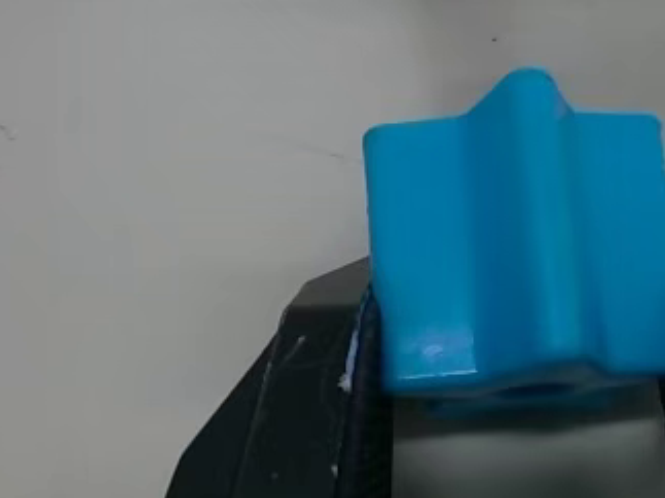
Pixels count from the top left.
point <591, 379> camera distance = 7.5 centimetres.
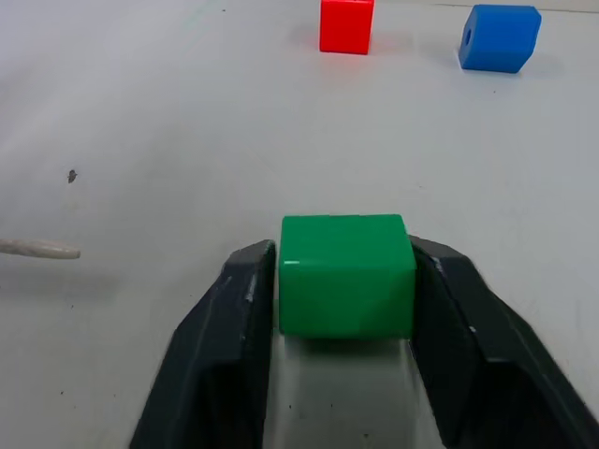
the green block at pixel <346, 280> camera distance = 7.9 centimetres.
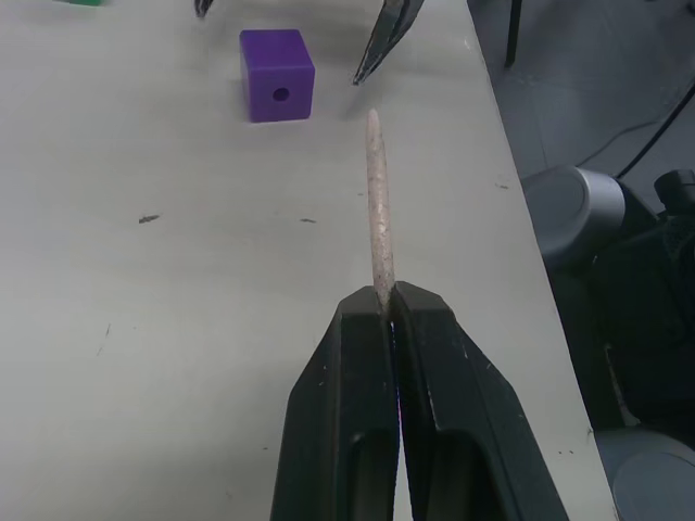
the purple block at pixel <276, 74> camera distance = 17.7 centimetres.
